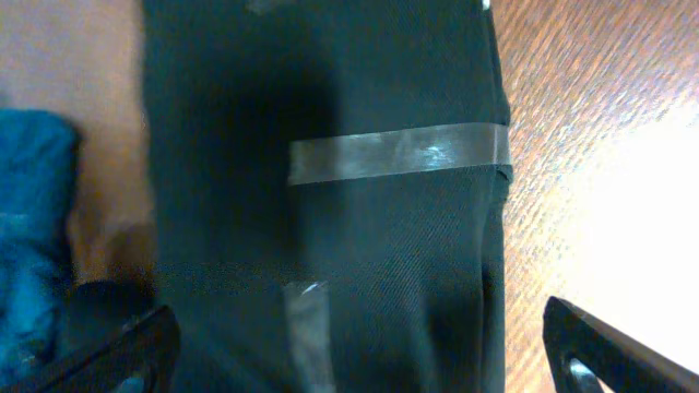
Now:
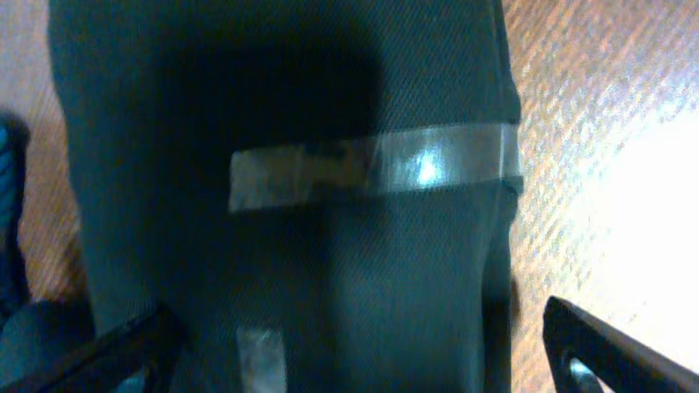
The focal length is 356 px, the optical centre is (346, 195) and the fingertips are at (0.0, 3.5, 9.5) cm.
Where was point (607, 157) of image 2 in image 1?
[580, 153]
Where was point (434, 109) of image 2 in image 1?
[443, 113]
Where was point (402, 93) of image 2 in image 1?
[419, 101]
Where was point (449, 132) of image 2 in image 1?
[454, 130]
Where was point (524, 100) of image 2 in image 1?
[513, 108]
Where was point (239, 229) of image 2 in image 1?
[296, 201]
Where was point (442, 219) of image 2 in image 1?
[451, 194]
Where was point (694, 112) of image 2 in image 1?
[645, 120]
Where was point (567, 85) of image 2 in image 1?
[548, 96]
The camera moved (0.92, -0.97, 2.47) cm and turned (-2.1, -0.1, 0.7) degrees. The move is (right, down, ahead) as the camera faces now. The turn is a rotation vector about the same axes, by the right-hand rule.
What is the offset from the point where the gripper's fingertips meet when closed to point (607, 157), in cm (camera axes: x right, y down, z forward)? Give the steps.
Same point in image 1: (580, 153)
Lens distortion: small
Without the rotation = (580, 153) rotated by (2.1, 0.1, -0.7) degrees = (581, 137)
Shift in x = 581 - 607 = -26 px
Pixels from centre = 581 - 346 = 235 px
Depth = (focal length * move right - pixels from centre * move ahead) / shift = (356 * 0.92 - 235 * 2.47) / (-26) = (327.52 - 580.45) / (-26) = -252.93 / (-26) = 9.7 cm
Right of the camera = (x - centre x) * depth / focal length = (607 - 346) * 9.7 / 356 = 7.1 cm
Down from the camera = (y - centre y) * depth / focal length = (157 - 195) * 9.7 / 356 = -1.0 cm
From the fingertips = (right, down, depth) - fingertips = (7.1, -1.0, 9.7) - (0.0, 3.5, 9.5) = (7.1, -4.5, 0.2) cm
Between the fingers? no
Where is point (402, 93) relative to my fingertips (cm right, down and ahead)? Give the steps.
Same point in image 1: (419, 101)
Lens distortion: small
Without the rotation = (419, 101) rotated by (2.1, 0.1, -0.7) degrees = (419, 86)
Shift in x = 419 - 402 = 17 px
Pixels from centre = 419 - 346 = 73 px
Depth = (focal length * move right - pixels from centre * move ahead) / shift = (356 * 0.92 - 73 * 2.47) / 17 = (327.52 - 180.31) / 17 = 147.21 / 17 = 8.7 cm
Right of the camera = (x - centre x) * depth / focal length = (402 - 346) * 8.7 / 356 = 1.4 cm
Down from the camera = (y - centre y) * depth / focal length = (93 - 195) * 8.7 / 356 = -2.5 cm
From the fingertips = (right, down, depth) - fingertips = (1.4, -2.5, 8.7) - (0.0, 3.5, 9.5) = (1.4, -6.0, -0.8) cm
Between the fingers? no
